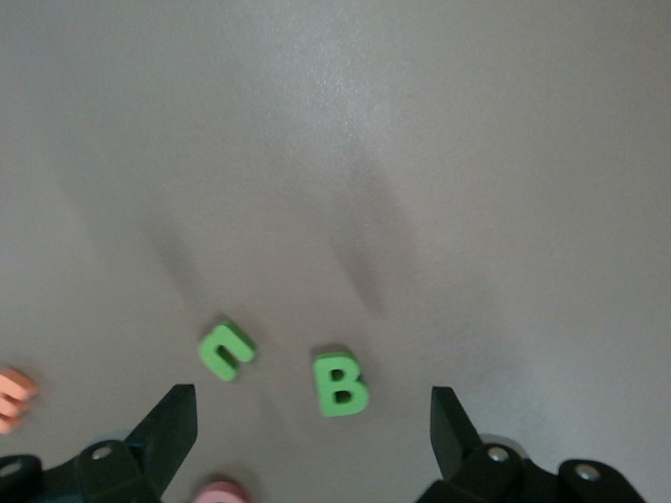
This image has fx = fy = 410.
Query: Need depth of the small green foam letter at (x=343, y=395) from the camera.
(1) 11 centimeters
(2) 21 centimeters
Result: (2) 21 centimeters
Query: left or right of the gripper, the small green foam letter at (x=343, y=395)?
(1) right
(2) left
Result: (1) right
